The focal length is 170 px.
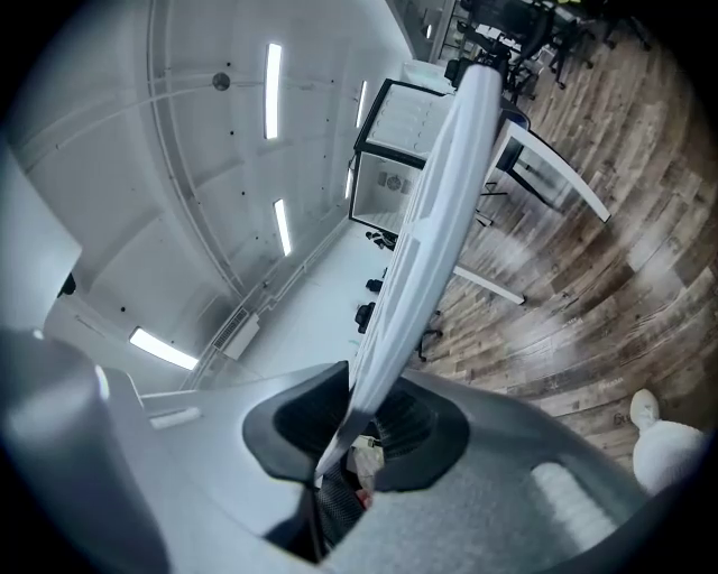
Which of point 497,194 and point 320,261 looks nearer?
point 497,194

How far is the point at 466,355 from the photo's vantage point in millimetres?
1158

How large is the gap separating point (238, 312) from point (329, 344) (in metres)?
1.83

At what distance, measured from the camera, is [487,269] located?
1.35 meters

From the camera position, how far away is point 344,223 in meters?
4.99

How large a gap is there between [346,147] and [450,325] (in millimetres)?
4799

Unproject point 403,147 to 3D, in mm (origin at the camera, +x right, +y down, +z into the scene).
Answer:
(165, -501, 529)

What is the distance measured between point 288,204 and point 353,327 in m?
3.03

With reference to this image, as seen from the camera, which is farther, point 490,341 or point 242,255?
point 242,255

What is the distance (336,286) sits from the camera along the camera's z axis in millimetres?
4094

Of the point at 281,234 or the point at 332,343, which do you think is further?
the point at 332,343

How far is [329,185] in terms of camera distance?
428.3cm

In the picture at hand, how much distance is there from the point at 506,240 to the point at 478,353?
38.97 inches

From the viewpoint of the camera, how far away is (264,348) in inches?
118.63

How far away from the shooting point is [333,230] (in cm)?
450.8

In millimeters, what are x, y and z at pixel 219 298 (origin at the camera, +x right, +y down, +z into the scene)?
(-2384, 308, 2399)

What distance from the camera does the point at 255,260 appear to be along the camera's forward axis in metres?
3.15

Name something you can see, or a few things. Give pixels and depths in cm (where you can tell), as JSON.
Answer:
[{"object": "fridge", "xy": [394, 146], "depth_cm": 53.0}, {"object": "shelf", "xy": [436, 202]}, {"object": "white table leg", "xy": [577, 184]}]
